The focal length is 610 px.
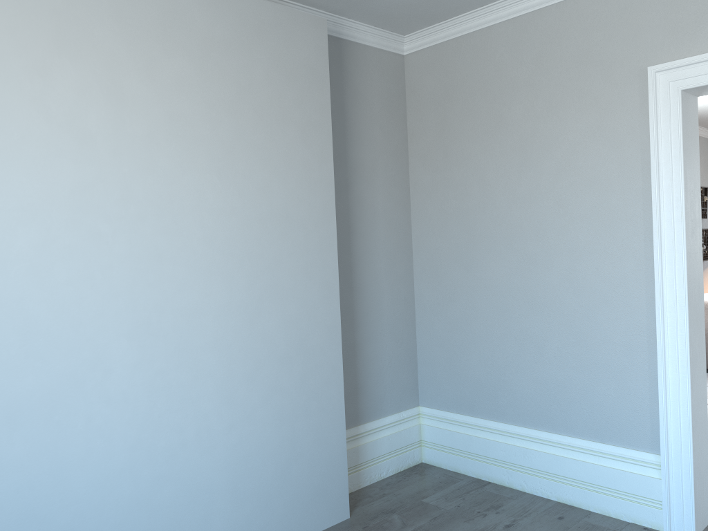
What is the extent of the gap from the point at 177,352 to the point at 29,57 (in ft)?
4.07

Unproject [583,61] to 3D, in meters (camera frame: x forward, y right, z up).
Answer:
(3.13, 1.17, 1.02)

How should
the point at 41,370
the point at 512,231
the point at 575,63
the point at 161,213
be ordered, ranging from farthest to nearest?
the point at 512,231
the point at 575,63
the point at 161,213
the point at 41,370

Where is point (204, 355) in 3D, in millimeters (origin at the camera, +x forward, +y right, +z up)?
(2647, -646, -404)

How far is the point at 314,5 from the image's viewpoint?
10.9 feet

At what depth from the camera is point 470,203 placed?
367cm

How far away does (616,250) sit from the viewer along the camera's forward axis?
3056 millimetres

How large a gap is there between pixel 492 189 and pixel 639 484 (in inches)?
67.4

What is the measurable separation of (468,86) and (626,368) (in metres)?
1.81

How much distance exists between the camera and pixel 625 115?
2.99 meters

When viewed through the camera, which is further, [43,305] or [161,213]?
[161,213]

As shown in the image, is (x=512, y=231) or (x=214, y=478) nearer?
(x=214, y=478)

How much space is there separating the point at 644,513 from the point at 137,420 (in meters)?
2.41

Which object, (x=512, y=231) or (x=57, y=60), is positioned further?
(x=512, y=231)

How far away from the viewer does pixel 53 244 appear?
2230 millimetres

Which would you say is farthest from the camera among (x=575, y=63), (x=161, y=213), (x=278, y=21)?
(x=575, y=63)

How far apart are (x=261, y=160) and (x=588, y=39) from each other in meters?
1.76

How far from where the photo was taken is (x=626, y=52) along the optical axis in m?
2.97

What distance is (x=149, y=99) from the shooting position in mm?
2491

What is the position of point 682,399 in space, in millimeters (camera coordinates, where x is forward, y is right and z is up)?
(2853, 1527, -641)

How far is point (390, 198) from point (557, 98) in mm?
1157

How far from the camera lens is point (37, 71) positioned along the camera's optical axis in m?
2.20

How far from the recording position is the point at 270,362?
289 cm
